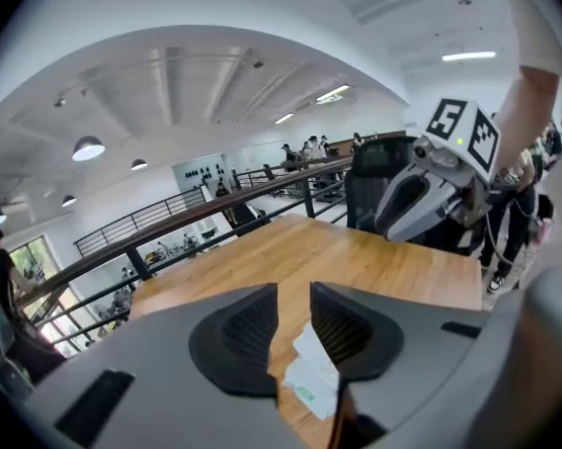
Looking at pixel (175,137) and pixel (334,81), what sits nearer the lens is pixel (334,81).
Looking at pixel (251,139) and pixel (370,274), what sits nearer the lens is pixel (370,274).
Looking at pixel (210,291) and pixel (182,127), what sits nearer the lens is pixel (210,291).
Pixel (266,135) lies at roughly 6.53 metres from the camera.
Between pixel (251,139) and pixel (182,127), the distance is 3.07 metres.
